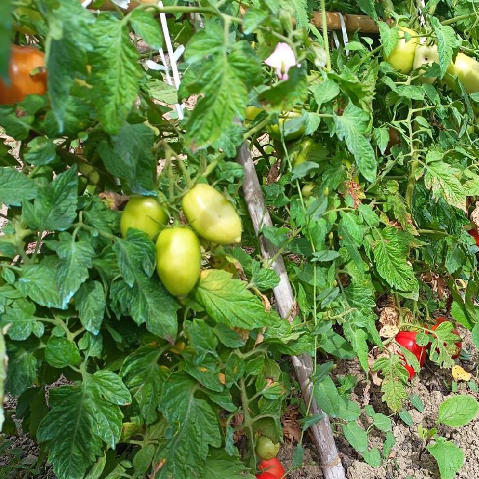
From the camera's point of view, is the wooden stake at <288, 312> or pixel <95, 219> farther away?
The more distant is the wooden stake at <288, 312>.

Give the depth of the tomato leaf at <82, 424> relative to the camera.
About 23.7 inches from the camera.

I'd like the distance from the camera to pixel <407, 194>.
Approximately 34.8 inches.

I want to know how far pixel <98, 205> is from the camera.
I'd estimate 23.1 inches.

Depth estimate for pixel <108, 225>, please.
It's 23.3 inches away.

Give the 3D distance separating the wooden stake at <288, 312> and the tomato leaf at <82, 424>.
Approximately 9.6 inches.

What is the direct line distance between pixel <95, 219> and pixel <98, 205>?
Somewhere around 0.4 inches.

